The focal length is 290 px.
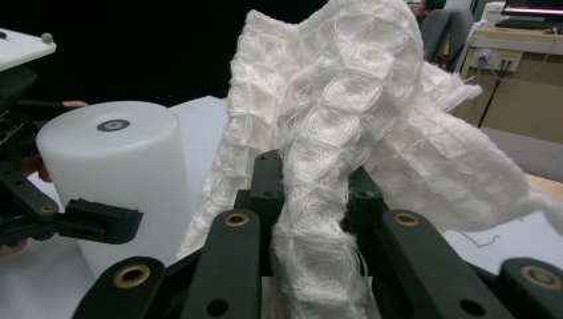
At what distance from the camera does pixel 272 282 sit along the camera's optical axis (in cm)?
8.1

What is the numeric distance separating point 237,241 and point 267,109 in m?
0.08

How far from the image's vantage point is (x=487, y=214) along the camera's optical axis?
0.10m

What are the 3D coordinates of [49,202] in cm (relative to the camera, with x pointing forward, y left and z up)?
(15.6, 12.6, -2.4)

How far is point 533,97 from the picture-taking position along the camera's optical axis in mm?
1235

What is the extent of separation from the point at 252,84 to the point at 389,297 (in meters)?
0.10

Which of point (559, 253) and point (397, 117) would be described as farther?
point (559, 253)

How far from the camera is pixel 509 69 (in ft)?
4.08

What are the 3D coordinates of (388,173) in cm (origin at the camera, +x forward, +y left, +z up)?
(10.4, -3.9, -0.5)

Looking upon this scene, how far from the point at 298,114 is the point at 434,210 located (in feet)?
0.20

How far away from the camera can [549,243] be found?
26.1cm

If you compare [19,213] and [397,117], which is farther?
[19,213]

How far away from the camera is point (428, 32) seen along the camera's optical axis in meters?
3.02

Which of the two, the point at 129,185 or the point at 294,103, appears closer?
the point at 294,103

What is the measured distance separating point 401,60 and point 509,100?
5.140 ft

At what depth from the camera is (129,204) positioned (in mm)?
184

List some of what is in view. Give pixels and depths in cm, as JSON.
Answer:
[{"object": "cylinder", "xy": [116, 180], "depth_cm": 17.3}, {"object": "cloth", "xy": [345, 125], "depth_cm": 8.3}]

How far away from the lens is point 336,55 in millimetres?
93
